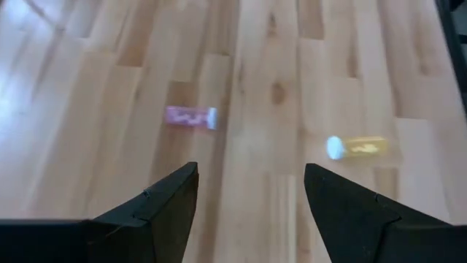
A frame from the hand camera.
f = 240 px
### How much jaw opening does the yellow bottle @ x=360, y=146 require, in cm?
2.3 centimetres

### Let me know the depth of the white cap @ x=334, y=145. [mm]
284 millimetres

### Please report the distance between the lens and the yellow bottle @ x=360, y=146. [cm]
29.8 centimetres

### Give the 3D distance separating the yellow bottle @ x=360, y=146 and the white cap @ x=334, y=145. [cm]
4.2 centimetres

